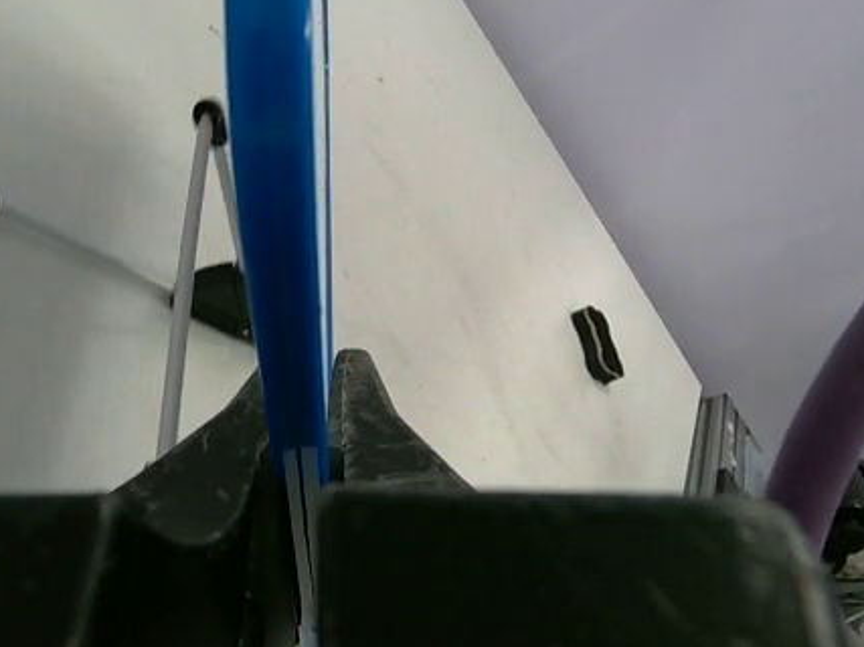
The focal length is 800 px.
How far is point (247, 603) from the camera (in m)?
0.069
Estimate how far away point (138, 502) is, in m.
0.075
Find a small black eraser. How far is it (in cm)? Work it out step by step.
Position in the image: (589, 322)
Opposite edges: (585, 309), (610, 383)
Apparent size = sqrt((610 - 585)^2 + (383 - 309)^2) = 78 px
Physical size: about 7.4 cm
Distance = focal length * physical size / apparent size = 800 * 7.4 / 78 = 75.9 cm
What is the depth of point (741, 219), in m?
1.003
